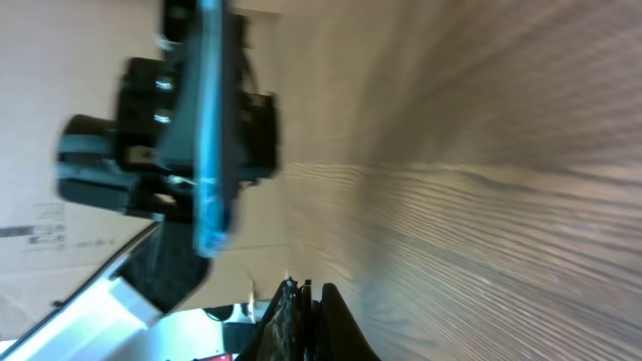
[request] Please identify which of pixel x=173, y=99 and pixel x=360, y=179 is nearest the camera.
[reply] pixel x=173, y=99
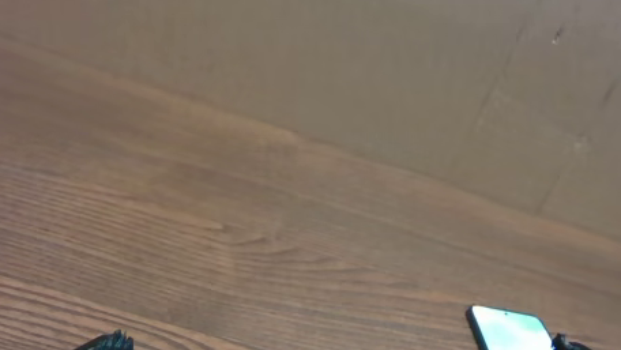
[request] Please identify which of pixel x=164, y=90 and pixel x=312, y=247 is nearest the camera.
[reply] pixel x=312, y=247
